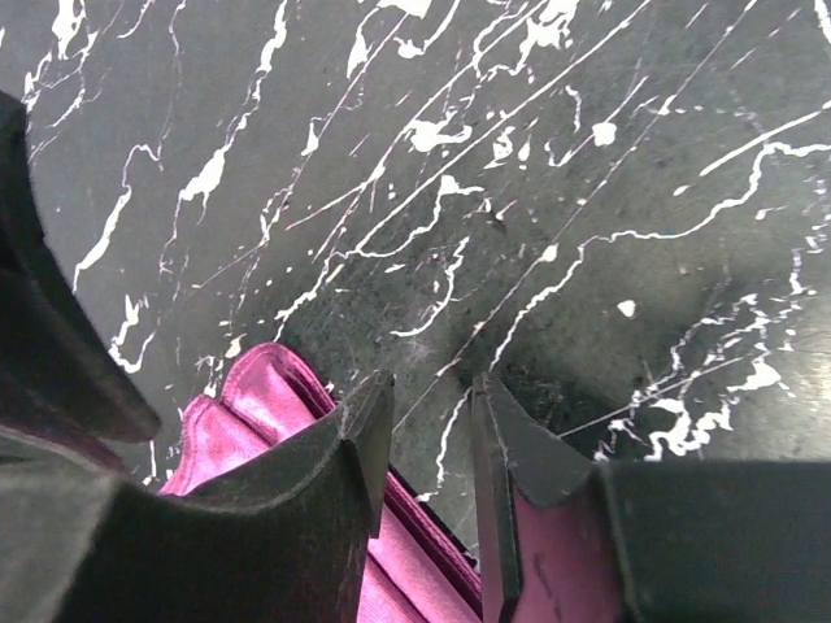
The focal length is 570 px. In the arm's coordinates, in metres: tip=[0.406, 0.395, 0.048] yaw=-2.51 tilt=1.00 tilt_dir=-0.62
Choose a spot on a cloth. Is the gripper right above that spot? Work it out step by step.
Cloth: at (421, 583)
Where the gripper would land: (470, 378)
Offset right in the picture ≈ -0.017 m
Offset up in the picture ≈ -0.064 m
Picture right, in the arm's axes = (cos(yaw), sin(yaw)) = (cos(-2.51), sin(-2.51)) = (-0.807, -0.590)
Picture up, in the arm's axes = (-sin(yaw), cos(yaw)) = (0.590, -0.807)
Move = offset right × picture right + offset up × picture up = -0.017 × (-0.807, -0.590) + (-0.064) × (0.590, -0.807) = (-0.024, 0.062) m
New position = tip + move = (0.406, 0.395) + (-0.024, 0.062) = (0.382, 0.457) m
Distance to move = √((-0.024)² + 0.062²) = 0.066 m
Lined up (within 0.02 m)? 0.066 ≥ 0.02, so no
